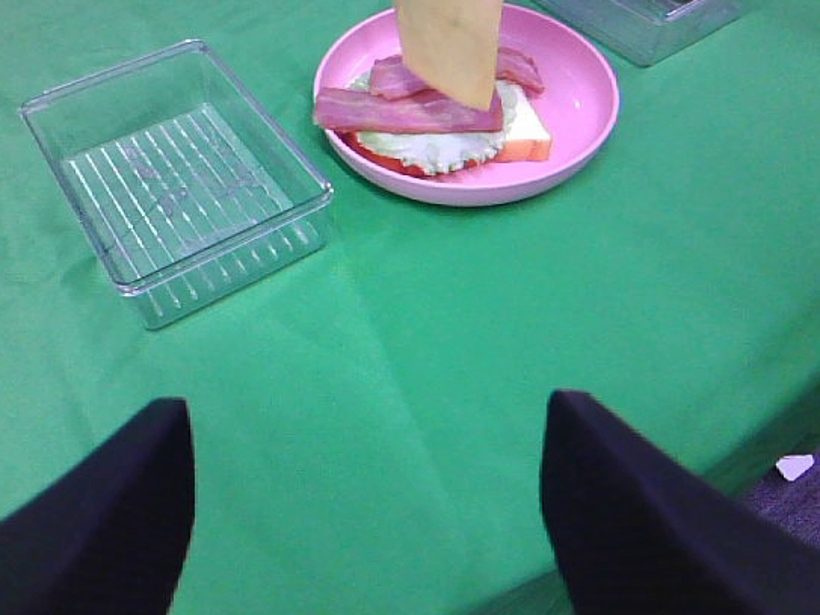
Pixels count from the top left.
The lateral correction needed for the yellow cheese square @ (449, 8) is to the right.
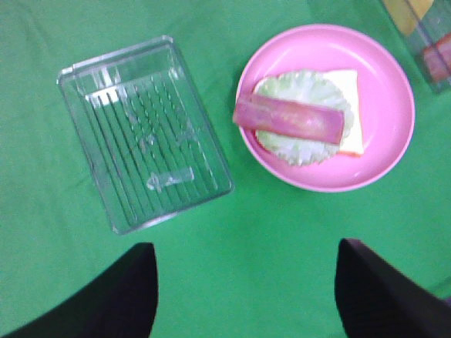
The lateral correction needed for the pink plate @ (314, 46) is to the right.
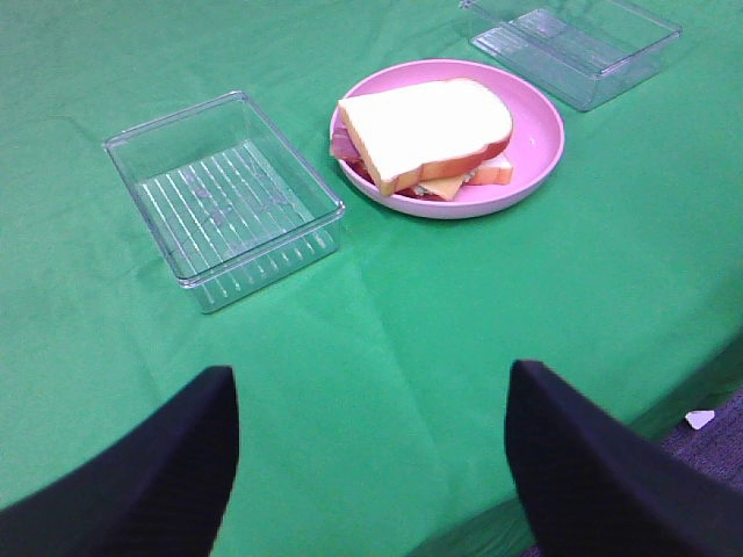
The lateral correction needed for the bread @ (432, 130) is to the right.
